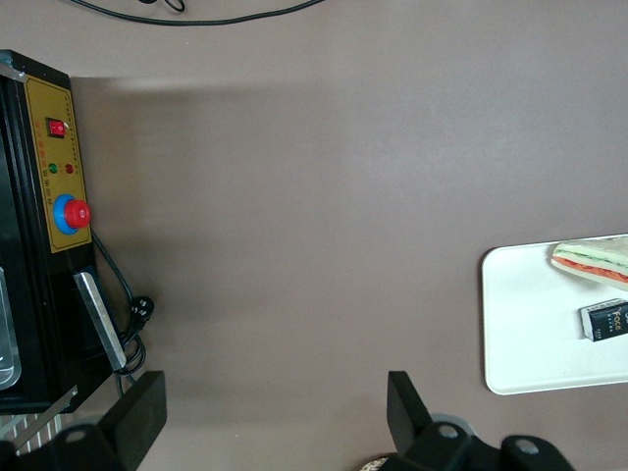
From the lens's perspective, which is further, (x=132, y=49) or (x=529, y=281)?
(x=529, y=281)

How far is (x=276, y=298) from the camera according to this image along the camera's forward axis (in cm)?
60.8

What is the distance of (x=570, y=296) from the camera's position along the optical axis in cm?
62.3

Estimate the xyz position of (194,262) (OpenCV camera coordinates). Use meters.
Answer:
(-0.190, 0.034, 0.593)

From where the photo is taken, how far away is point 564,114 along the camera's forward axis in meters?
0.58

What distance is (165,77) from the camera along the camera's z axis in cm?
55.3

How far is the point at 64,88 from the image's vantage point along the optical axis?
1.693 feet

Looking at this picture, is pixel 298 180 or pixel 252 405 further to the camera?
pixel 252 405

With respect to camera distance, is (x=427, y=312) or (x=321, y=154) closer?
(x=321, y=154)

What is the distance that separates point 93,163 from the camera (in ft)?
1.84

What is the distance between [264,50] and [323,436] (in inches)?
24.57

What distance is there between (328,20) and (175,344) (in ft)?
1.81

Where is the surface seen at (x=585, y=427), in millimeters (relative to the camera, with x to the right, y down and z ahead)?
(471, 327, 664)

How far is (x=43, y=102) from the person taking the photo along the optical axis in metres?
0.47

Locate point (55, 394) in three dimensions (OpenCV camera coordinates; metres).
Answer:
(-0.321, 0.190, 0.464)

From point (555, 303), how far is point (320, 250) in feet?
1.31

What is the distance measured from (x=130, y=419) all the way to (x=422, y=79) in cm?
58.2

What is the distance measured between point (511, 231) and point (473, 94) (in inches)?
8.69

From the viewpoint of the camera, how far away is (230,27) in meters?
0.55

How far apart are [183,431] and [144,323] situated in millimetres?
202

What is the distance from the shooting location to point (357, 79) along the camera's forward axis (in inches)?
22.17
